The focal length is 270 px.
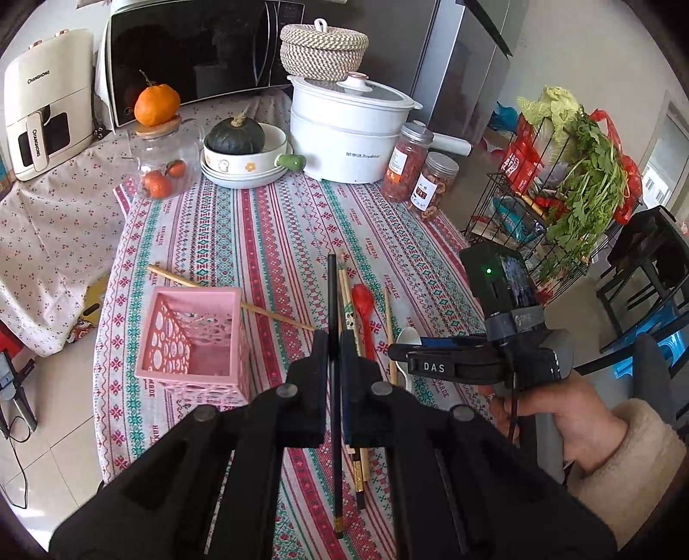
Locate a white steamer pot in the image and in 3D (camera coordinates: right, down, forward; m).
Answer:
[349, 133], at (0.027, -0.225, 0.391)

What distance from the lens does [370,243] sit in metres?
0.402

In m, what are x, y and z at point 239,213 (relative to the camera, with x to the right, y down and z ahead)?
(-0.146, -0.090, 0.391)

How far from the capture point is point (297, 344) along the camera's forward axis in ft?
0.912

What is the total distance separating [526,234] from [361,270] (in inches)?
15.27

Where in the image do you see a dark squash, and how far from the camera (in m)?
[235,135], 0.368 m

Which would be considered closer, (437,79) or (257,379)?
(257,379)

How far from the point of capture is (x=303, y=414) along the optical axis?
70 mm

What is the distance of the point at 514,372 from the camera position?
0.134 metres

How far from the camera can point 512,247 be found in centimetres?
49.1

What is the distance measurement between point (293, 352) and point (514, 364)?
212 millimetres

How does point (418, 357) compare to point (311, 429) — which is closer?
point (311, 429)

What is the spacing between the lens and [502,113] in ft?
5.964

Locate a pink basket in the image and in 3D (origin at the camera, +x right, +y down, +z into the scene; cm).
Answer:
(194,340), at (-14.3, 7.2, 24.1)

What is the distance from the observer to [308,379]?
0.274ft

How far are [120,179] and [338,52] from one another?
517 mm

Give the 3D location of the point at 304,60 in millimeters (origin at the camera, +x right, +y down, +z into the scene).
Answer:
(-51, -375, 359)

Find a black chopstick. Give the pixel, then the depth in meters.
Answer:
(333,301), 0.136 meters

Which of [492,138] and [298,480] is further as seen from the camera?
[492,138]

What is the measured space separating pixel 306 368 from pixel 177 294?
0.147 m

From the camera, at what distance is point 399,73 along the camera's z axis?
0.533 metres
